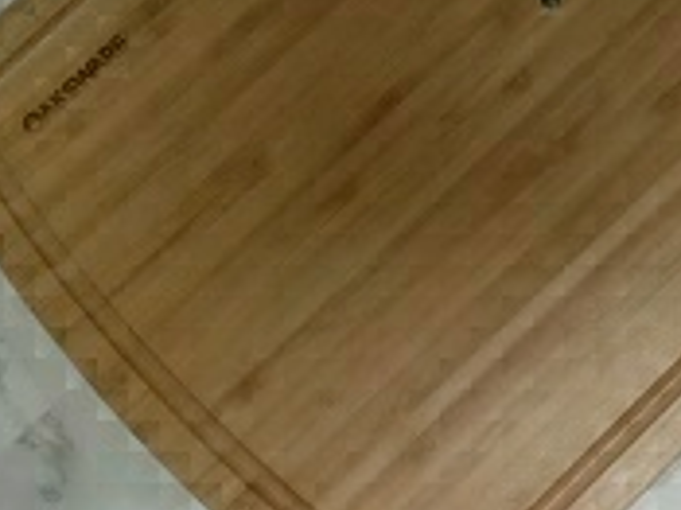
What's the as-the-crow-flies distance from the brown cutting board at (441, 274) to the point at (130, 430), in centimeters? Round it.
13 centimeters
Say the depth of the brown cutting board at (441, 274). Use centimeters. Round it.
44 centimeters
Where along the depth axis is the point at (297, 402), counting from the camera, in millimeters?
446 millimeters
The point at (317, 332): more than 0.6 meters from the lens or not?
no
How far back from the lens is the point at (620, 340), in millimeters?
433 millimeters
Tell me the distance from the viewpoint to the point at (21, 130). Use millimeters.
475 millimeters
